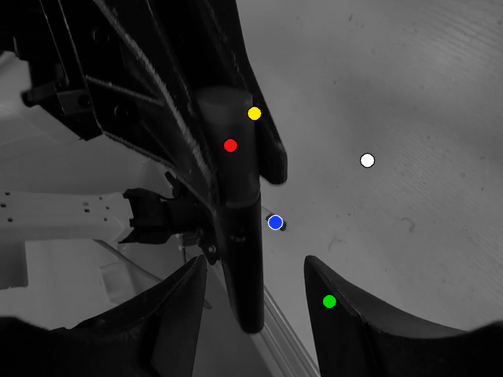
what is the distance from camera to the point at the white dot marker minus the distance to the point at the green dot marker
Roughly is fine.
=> About 216 millimeters.
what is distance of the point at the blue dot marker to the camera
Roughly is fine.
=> About 420 millimeters.
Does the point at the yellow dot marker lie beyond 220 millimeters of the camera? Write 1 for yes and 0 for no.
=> 0
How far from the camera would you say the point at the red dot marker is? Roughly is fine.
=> About 90 millimeters.
